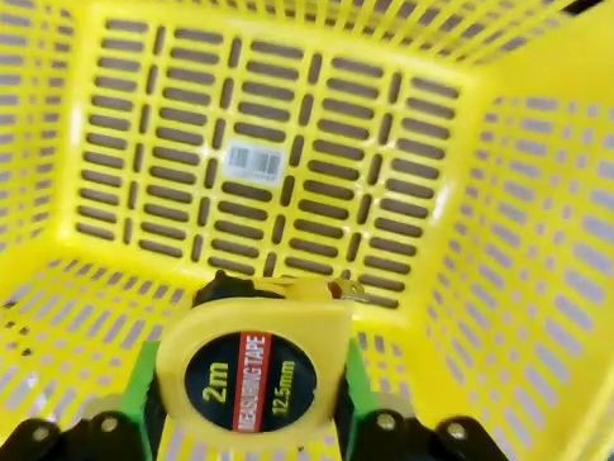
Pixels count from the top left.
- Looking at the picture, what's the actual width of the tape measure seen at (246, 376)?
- 0.049 metres
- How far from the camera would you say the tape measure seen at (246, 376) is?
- 0.116 metres
